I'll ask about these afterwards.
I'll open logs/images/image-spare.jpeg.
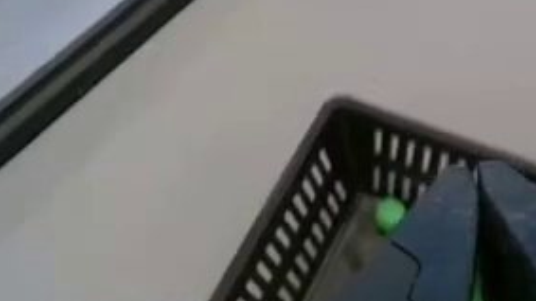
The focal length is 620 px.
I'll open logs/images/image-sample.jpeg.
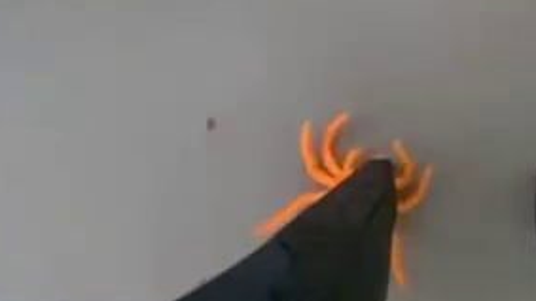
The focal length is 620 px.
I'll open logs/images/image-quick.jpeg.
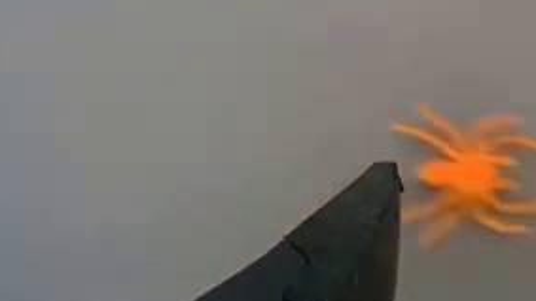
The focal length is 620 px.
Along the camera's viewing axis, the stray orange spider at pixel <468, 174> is 13 cm out.
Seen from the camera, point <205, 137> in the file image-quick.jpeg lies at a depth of 15 cm.
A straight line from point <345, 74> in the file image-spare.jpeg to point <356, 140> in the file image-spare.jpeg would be 7 cm long.
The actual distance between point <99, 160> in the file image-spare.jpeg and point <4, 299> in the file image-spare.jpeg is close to 7 cm.
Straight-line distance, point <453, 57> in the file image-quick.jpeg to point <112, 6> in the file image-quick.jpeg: 8 cm.
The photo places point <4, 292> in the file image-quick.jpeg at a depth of 16 cm.
